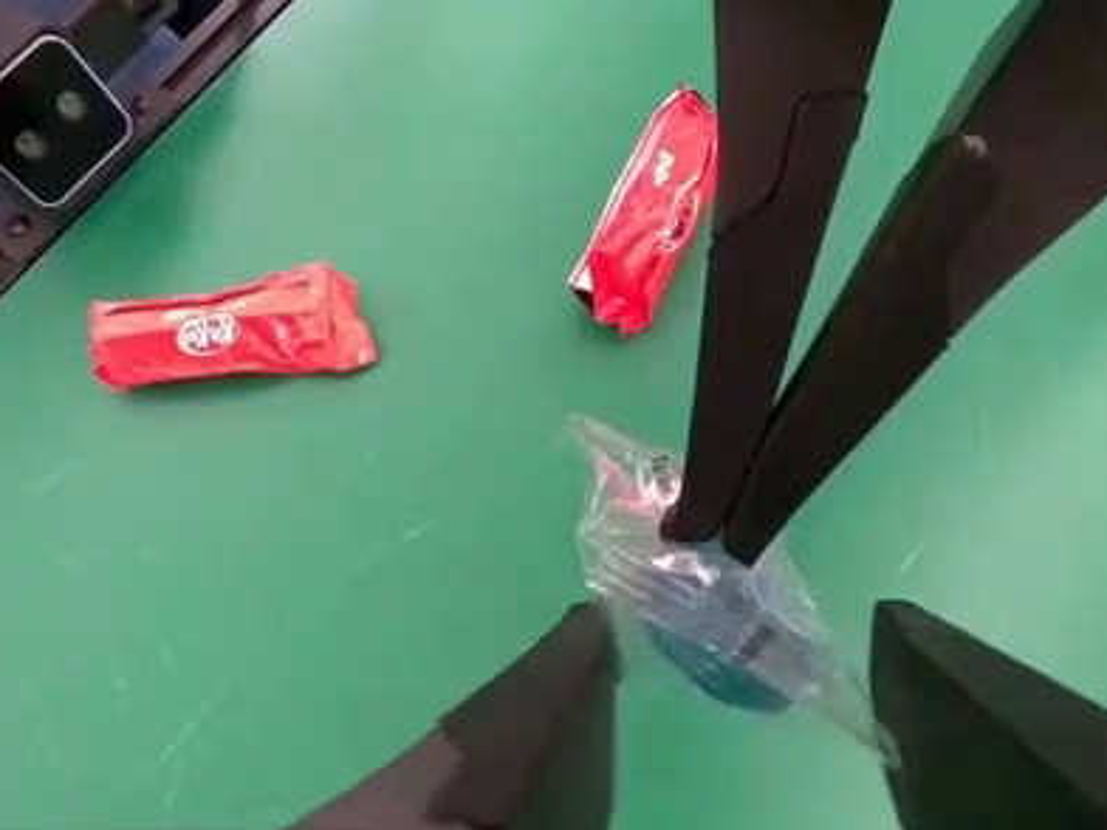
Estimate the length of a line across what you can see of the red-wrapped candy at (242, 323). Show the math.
Actual size ≈ 8.1 cm
Edge pixels: (90, 336), (357, 315)
Size in pixels = √((357 − 90)² + (336 − 315)²) = 268 px
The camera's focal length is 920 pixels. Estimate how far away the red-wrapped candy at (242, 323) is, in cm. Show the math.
Distance = focal length × actual size ÷ size in pixels = 920 × 8.1 ÷ 268 = 27.8 cm
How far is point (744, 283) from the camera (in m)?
0.095
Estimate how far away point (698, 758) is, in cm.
26.2
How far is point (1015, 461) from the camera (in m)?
0.286
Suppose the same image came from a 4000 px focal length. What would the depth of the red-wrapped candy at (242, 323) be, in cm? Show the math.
Distance = focal length × actual size ÷ size in pixels = 4000 × 8.1 ÷ 268 = 120.9 cm
